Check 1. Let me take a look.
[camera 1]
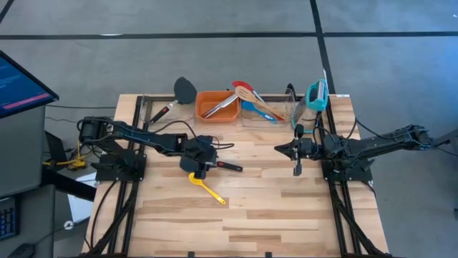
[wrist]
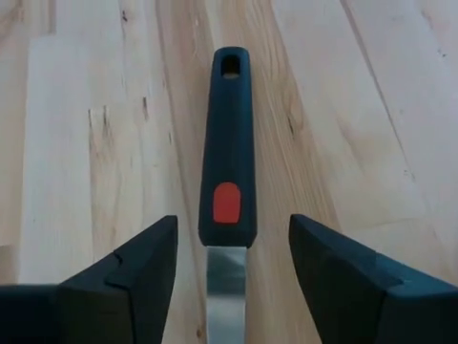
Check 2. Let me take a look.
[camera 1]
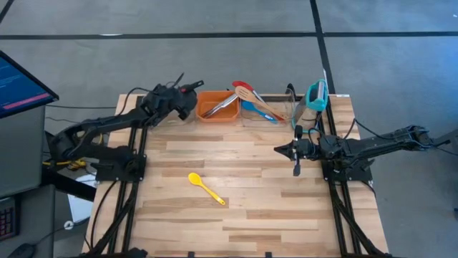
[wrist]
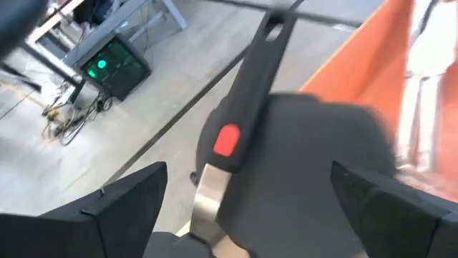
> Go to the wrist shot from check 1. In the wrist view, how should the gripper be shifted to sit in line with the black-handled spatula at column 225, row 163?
left by 2 mm, up by 10 mm
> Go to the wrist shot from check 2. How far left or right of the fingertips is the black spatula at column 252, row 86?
right by 4 mm
